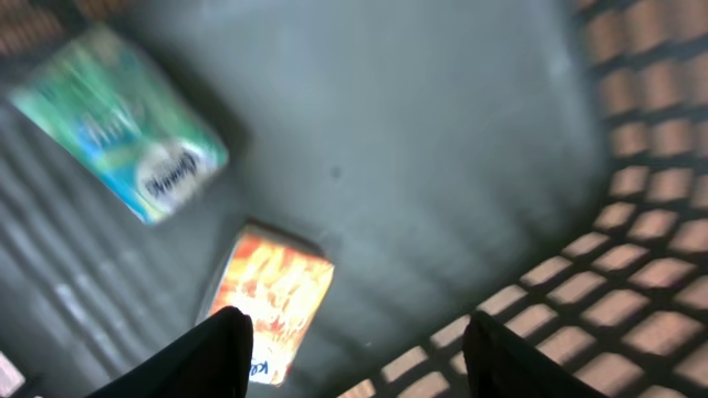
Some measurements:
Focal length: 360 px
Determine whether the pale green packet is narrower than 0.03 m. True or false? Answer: False.
